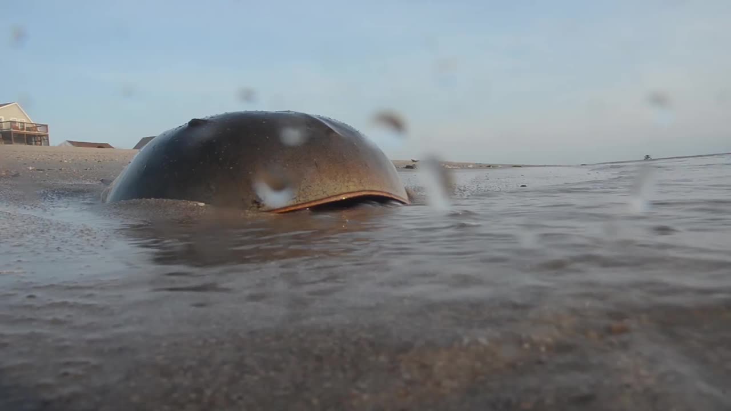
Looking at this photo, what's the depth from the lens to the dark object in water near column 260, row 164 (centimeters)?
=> 58.8
